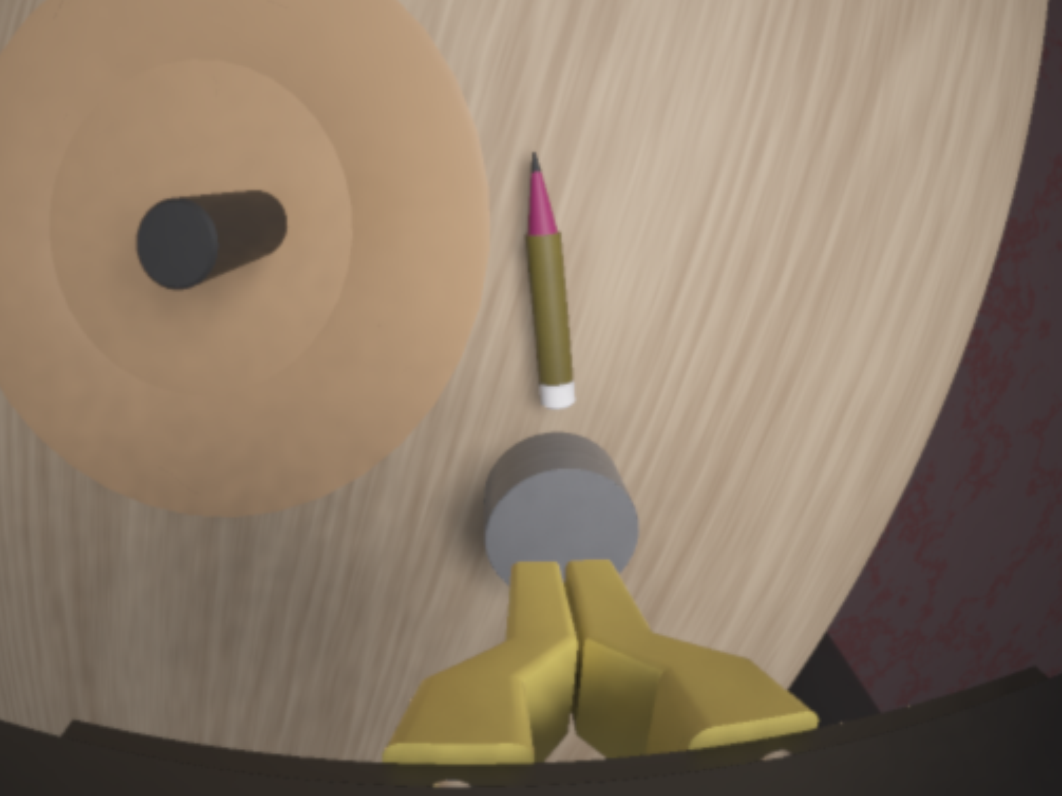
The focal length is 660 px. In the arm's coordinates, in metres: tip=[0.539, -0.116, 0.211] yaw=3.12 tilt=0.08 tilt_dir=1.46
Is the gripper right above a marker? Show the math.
Marker: at (547, 296)
Spot straight below the gripper: (515, 381)
Offset right in the image ≈ 0.010 m
Offset up in the image ≈ 0.033 m
Image right, in the arm's axes = (cos(yaw), sin(yaw)) = (cos(3.12), sin(3.12)) = (-1.000, 0.022)
Image up, in the arm's axes = (-sin(yaw), cos(yaw)) = (-0.022, -1.000)
Move = offset right × image right + offset up × image up = 0.010 × (-1.000, 0.022) + 0.033 × (-0.022, -1.000) = (-0.011, -0.033) m
Target = tip + move = (0.539, -0.116) + (-0.011, -0.033) = (0.528, -0.149) m
Length of the move = √((-0.011)² + (-0.033)²) = 0.035 m
Lined up (within 0.02 m)? 0.035 ≥ 0.02, so no
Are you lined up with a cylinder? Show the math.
Cylinder: at (558, 505)
Spot straight below the gripper: (515, 381)
Offset right in the image ≈ 0.013 m
Offset up in the image ≈ -0.033 m
Image right, in the arm's axes = (cos(yaw), sin(yaw)) = (cos(3.12), sin(3.12)) = (-1.000, 0.022)
Image up, in the arm's axes = (-sin(yaw), cos(yaw)) = (-0.022, -1.000)
Move = offset right × image right + offset up × image up = 0.013 × (-1.000, 0.022) + (-0.033) × (-0.022, -1.000) = (-0.012, 0.033) m
Target = tip + move = (0.539, -0.116) + (-0.012, 0.033) = (0.527, -0.083) m
Length of the move = √((-0.012)² + 0.033²) = 0.035 m
Lined up (within 0.02 m)? 0.035 ≥ 0.02, so no
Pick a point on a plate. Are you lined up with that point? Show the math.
Plate: at (214, 112)
Spot straight below the gripper: (515, 381)
Offset right in the image ≈ -0.102 m
Offset up in the image ≈ 0.098 m
Image right, in the arm's axes = (cos(yaw), sin(yaw)) = (cos(3.12), sin(3.12)) = (-1.000, 0.022)
Image up, in the arm's axes = (-sin(yaw), cos(yaw)) = (-0.022, -1.000)
Move = offset right × image right + offset up × image up = -0.102 × (-1.000, 0.022) + 0.098 × (-0.022, -1.000) = (0.100, -0.100) m
Target = tip + move = (0.539, -0.116) + (0.100, -0.100) = (0.639, -0.216) m
Length of the move = √(0.100² + (-0.100)²) = 0.141 m
Lined up (within 0.02 m)? 0.141 ≥ 0.02, so no
